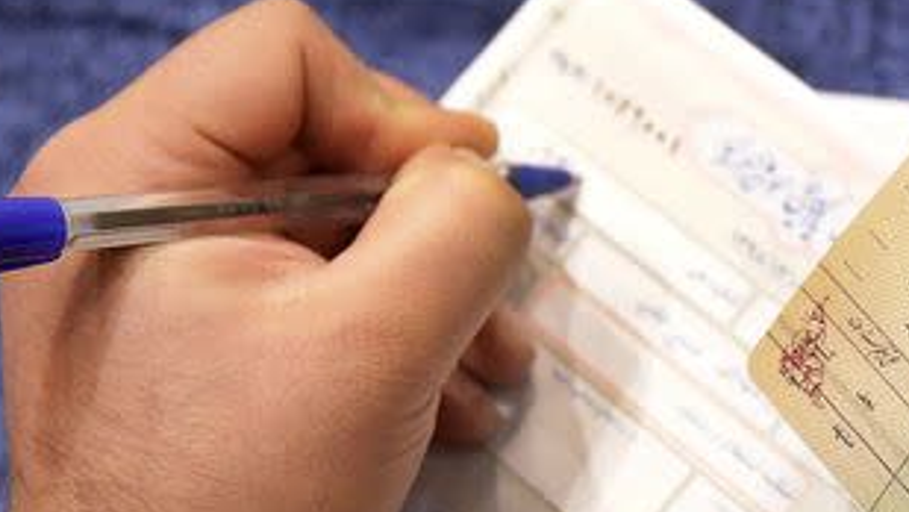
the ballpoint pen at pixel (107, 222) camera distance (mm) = 471
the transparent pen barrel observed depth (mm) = 485
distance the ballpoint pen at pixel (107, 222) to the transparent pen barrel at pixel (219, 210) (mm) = 23
